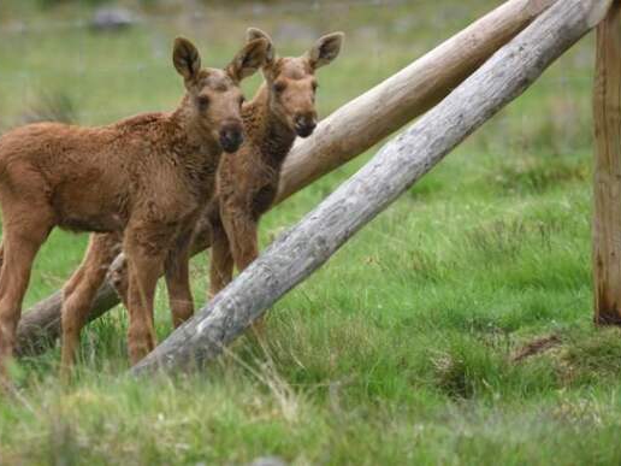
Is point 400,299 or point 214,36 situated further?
point 214,36

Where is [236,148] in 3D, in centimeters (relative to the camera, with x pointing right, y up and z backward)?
(-41, 47, -1737)

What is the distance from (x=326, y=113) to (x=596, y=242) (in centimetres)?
1676

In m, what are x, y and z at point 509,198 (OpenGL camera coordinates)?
(1.64, 0.29, -25.85)

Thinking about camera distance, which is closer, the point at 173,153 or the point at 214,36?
the point at 173,153

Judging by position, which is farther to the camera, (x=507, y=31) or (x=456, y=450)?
(x=507, y=31)

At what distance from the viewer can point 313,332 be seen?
17.2 metres

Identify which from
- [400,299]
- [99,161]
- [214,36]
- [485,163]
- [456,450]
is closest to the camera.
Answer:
[456,450]

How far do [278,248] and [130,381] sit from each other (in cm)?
128

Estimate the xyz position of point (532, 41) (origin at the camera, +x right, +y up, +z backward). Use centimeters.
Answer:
(121, 104, -1713)

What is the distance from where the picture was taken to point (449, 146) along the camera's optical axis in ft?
54.3

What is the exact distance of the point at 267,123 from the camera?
19.6 m

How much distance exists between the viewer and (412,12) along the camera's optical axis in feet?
185

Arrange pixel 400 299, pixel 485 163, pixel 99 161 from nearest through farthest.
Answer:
pixel 99 161 → pixel 400 299 → pixel 485 163

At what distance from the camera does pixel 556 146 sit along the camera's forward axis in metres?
29.5

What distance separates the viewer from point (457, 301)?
2025 cm

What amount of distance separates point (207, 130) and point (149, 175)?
1.50ft

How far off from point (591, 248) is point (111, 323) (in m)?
3.01

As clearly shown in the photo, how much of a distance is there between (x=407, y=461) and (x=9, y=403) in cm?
229

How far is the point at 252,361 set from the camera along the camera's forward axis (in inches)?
656

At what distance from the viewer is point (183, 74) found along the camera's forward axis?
17.9 metres

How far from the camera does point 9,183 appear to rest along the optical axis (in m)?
17.0

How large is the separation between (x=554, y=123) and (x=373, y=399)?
15.4m
